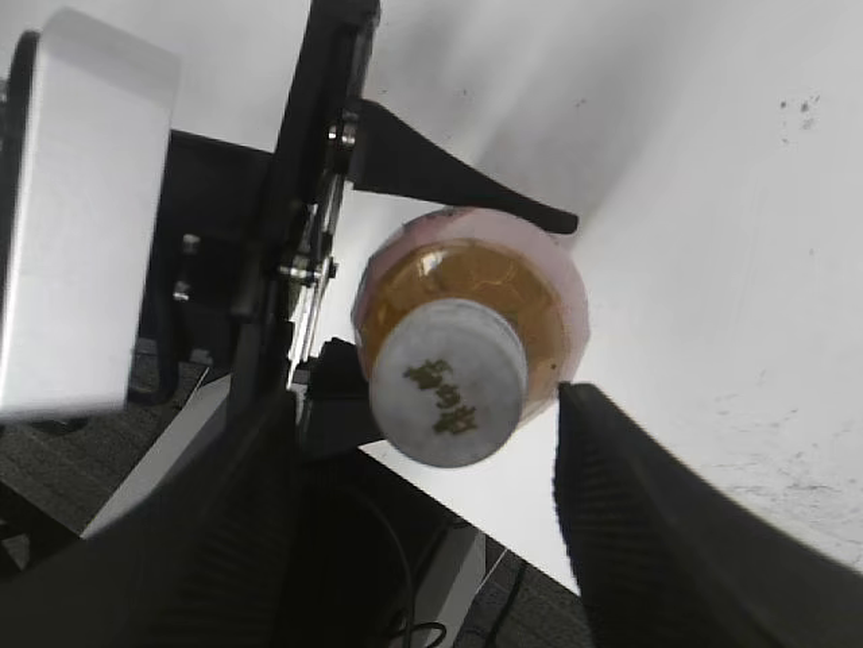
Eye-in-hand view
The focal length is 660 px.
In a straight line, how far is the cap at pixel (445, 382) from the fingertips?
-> 1.1cm
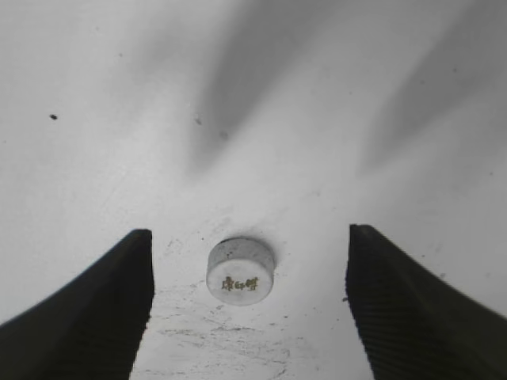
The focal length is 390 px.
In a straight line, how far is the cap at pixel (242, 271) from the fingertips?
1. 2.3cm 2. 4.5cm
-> 2
